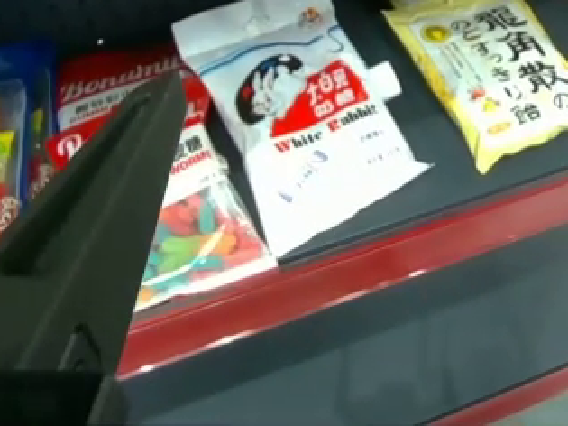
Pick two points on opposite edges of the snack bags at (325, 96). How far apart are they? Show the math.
True span ≈ 14.5 cm
Edges: (231, 140), (388, 68)
Span in the image = √((388 − 231)² + (140 − 68)²) = 173 px
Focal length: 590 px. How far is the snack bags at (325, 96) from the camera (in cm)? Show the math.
Distance = focal length × true span / span in the image = 590 × 14.5 / 173 = 49.5 cm
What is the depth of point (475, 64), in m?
0.51
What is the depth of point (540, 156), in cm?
48.0
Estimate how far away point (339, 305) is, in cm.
80.6
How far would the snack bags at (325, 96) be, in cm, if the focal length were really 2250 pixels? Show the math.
Distance = focal length × true span / span in the image = 2250 × 14.5 / 173 = 188.6 cm
